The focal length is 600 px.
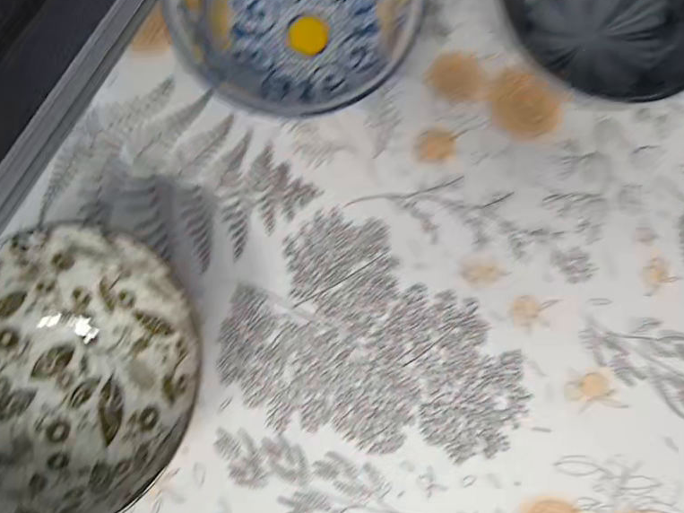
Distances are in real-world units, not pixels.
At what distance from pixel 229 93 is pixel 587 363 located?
0.206 meters

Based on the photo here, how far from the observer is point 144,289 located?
0.292 meters

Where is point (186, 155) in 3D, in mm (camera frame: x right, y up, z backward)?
(-79, 50, -325)

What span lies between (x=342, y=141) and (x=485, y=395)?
14.1 cm

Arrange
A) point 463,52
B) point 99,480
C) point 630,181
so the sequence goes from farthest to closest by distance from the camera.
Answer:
1. point 463,52
2. point 630,181
3. point 99,480

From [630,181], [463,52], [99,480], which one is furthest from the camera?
[463,52]

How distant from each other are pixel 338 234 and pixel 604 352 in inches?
5.61

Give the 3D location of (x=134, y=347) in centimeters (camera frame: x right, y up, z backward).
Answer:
(-9.6, -4.0, -30.1)

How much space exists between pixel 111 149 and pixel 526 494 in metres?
0.264

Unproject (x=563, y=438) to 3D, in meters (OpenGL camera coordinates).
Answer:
(0.106, -0.081, -0.281)

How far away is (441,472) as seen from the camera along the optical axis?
0.285 m

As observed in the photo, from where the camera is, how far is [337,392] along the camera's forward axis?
0.972 ft

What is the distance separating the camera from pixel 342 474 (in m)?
0.289

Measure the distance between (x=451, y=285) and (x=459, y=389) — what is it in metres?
0.047

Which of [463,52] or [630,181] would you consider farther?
[463,52]

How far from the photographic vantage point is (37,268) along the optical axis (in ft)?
0.928

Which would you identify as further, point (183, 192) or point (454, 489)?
point (183, 192)

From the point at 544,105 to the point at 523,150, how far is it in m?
0.027

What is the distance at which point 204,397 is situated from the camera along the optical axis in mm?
303

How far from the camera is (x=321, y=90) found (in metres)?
0.314

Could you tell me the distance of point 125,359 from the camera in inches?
11.90

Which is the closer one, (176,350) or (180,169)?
(176,350)

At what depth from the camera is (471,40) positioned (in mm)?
323
